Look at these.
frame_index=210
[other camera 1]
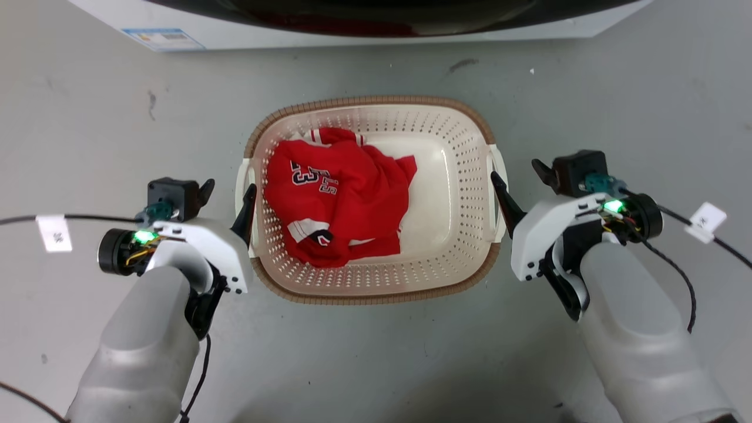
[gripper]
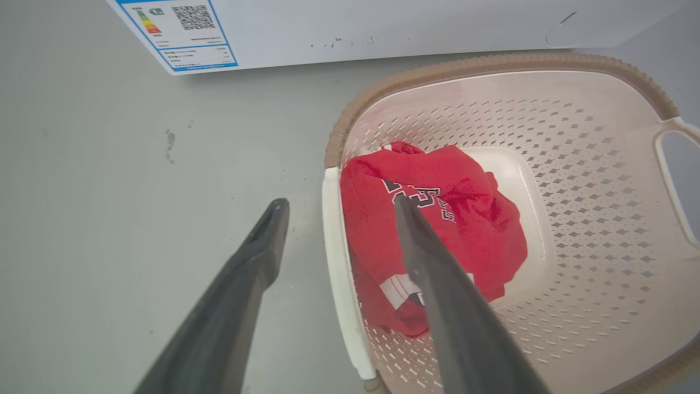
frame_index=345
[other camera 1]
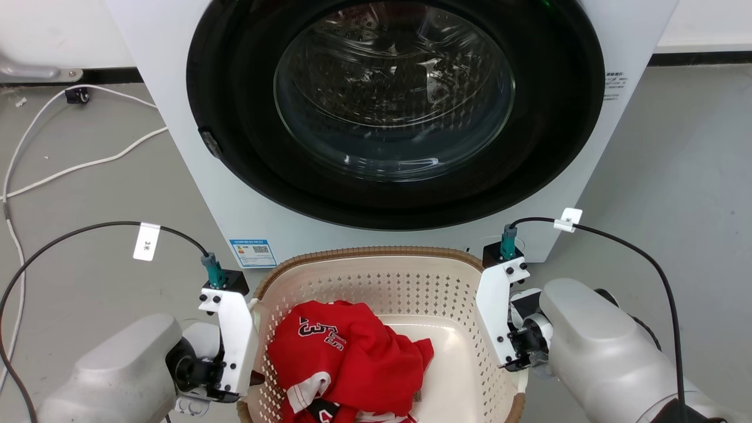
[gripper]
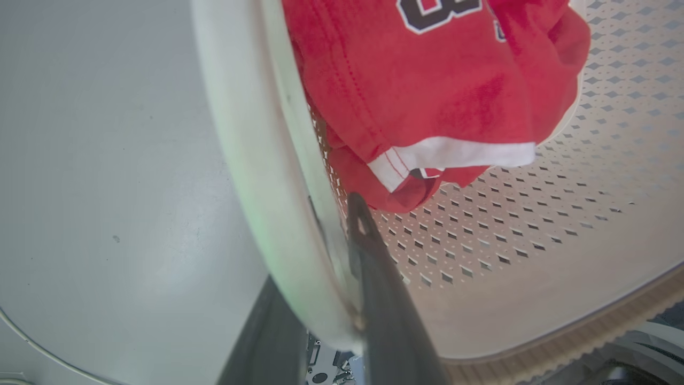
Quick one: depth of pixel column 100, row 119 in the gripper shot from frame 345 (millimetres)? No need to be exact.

396 millimeters

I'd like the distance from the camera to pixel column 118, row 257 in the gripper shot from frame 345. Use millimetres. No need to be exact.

436 millimeters

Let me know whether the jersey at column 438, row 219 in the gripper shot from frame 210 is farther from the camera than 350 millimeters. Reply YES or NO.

NO

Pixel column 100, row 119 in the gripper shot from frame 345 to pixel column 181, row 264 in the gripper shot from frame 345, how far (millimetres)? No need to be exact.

265 millimeters

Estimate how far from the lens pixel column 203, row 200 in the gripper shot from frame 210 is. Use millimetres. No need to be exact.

316 millimeters

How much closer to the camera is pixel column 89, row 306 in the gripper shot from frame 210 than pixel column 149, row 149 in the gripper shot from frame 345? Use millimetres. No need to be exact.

140 millimeters

